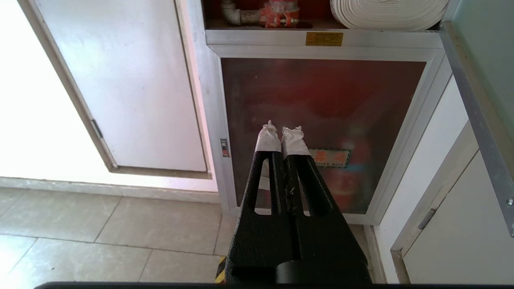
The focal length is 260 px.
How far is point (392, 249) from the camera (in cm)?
98.7
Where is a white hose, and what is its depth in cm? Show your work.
Location: (411, 15)
Edge pixels: (333, 15), (442, 15)
Size in pixels = 442 - 333 = 109 px
Actual size ~ 25.7 cm
Distance from the camera = focal length * actual size / size in pixels = 260 * 25.7 / 109 = 61.3 cm
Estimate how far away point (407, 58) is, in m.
0.68
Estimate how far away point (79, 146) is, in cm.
128.8
